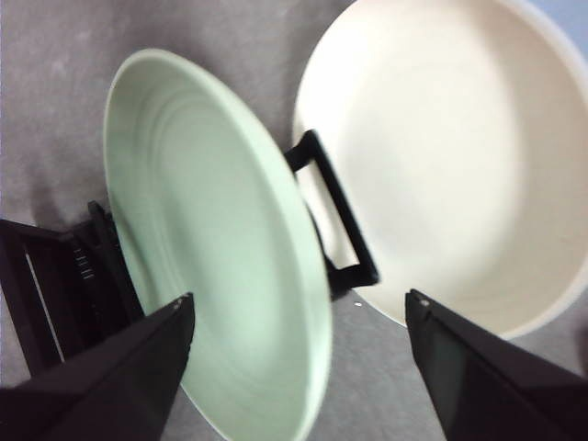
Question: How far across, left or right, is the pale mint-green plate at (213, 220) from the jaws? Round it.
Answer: From here, 5 cm to the left.

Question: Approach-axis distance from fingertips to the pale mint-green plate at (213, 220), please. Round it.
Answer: That'd be 10 cm.

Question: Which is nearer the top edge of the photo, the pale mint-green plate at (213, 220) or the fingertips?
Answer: The pale mint-green plate at (213, 220) is nearer the top of the photo than the fingertips.

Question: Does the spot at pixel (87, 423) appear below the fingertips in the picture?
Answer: Yes.

